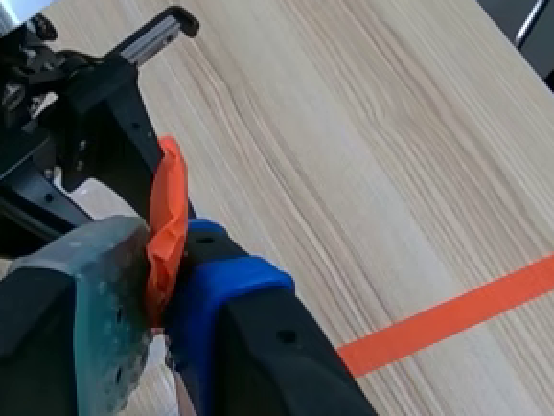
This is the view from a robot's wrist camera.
[INFO] point (459,175) observed depth: 51.9 centimeters
[INFO] nearer of point (148,395) and point (445,16): point (148,395)
[INFO] depth order point (54,388) vs point (413,248) - farther: point (413,248)
